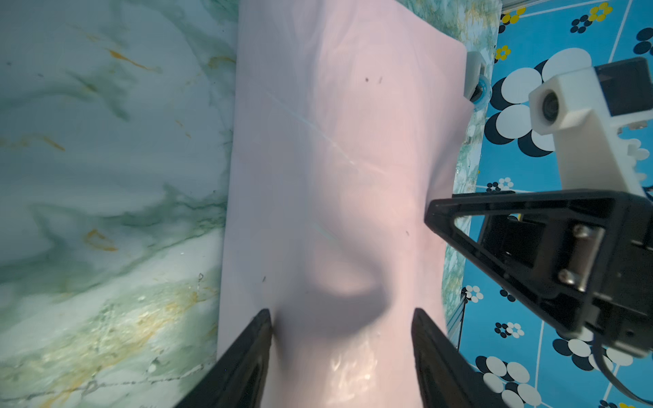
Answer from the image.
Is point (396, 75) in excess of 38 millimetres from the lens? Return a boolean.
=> True
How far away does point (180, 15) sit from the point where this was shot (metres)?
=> Approx. 0.105 metres
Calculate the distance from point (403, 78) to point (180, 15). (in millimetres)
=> Approx. 105 millimetres
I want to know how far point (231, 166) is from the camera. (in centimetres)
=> Approx. 13.0 centimetres
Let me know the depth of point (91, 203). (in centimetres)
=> Approx. 9.3 centimetres
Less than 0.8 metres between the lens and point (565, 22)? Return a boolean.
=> True
